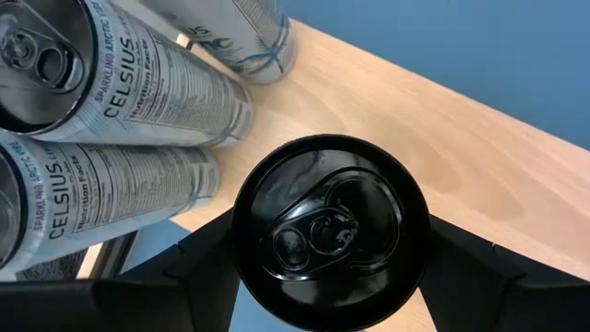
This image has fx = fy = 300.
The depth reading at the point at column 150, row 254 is 29.2 centimeters.
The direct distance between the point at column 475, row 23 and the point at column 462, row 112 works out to 8.9 centimeters.
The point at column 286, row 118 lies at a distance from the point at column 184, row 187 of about 9.4 centimeters.
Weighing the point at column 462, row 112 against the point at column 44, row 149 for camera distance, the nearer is the point at column 44, row 149.
